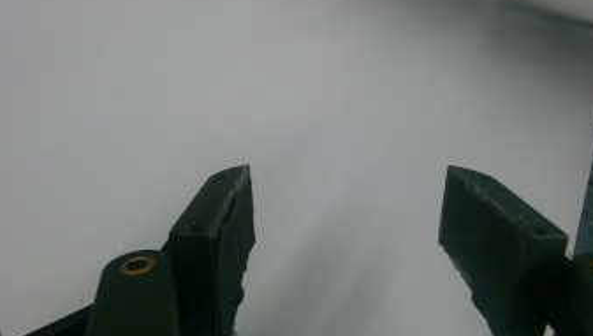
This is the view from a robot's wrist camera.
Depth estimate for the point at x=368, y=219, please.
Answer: Approximately 20.6 cm.
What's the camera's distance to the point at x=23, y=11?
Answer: 27.8 cm from the camera.
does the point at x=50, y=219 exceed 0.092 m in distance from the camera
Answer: Yes
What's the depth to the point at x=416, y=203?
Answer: Roughly 21.4 cm from the viewpoint.
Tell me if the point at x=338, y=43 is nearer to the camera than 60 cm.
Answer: Yes
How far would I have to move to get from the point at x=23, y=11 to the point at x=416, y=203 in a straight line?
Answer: Around 29.7 cm.
